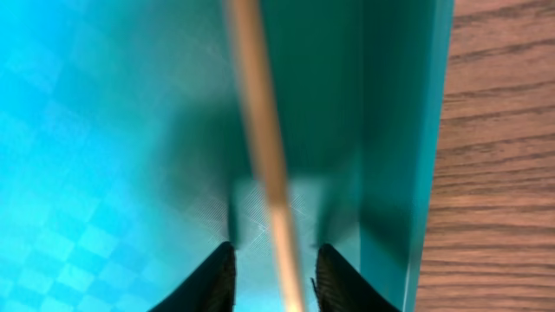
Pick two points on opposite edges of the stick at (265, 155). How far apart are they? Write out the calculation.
Real size ≈ 1.0 cm
Edge pixels: (251, 158), (283, 153)
Size in pixels = √((283 − 251)² + (158 − 153)²) = 32 px
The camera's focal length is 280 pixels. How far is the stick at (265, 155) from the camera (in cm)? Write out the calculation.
Depth = focal length × real size ÷ size in pixels = 280 × 1.0 ÷ 32 = 8.8 cm
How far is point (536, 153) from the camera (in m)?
0.085
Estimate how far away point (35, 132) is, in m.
0.084
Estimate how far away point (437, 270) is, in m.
0.108
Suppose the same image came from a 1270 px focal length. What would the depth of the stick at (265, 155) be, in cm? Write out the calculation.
Depth = focal length × real size ÷ size in pixels = 1270 × 1.0 ÷ 32 = 39.7 cm
